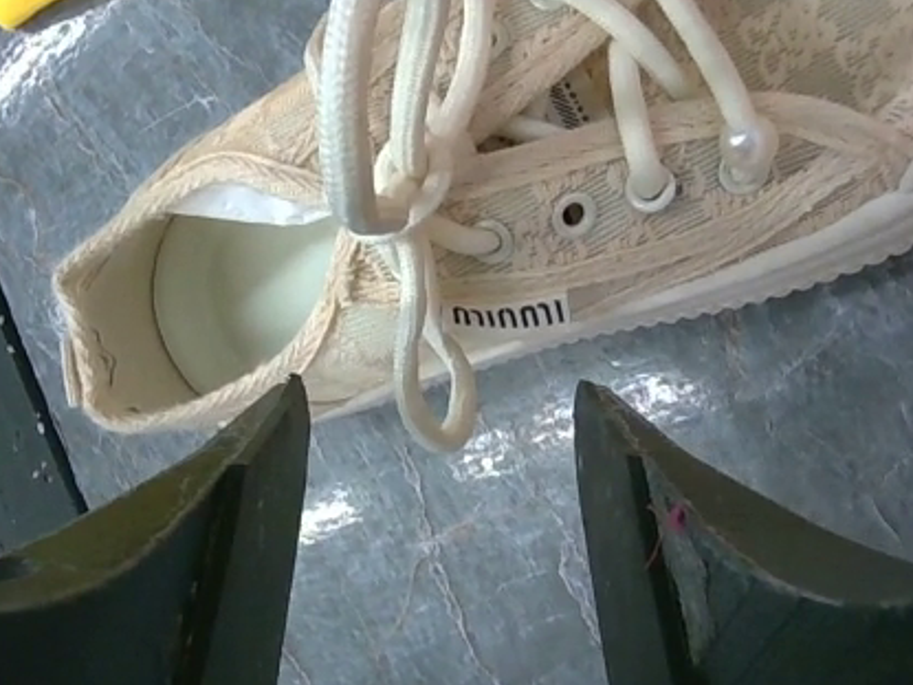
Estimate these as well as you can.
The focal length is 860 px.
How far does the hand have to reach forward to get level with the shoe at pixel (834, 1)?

6.1 cm

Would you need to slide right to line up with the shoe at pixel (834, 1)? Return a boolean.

true

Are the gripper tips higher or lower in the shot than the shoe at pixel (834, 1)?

lower

